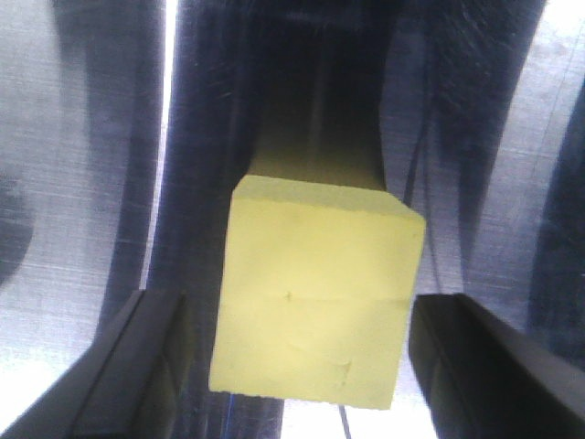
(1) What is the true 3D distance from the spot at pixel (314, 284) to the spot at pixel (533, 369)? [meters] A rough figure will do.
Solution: 0.07 meters
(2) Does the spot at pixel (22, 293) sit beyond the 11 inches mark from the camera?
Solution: no
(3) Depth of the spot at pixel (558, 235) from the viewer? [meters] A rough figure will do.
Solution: 0.19 meters
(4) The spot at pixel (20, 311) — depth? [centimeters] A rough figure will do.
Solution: 20 centimeters
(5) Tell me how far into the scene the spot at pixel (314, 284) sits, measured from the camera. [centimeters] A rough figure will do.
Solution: 13 centimeters
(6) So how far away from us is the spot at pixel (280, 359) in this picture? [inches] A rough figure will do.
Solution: 5 inches
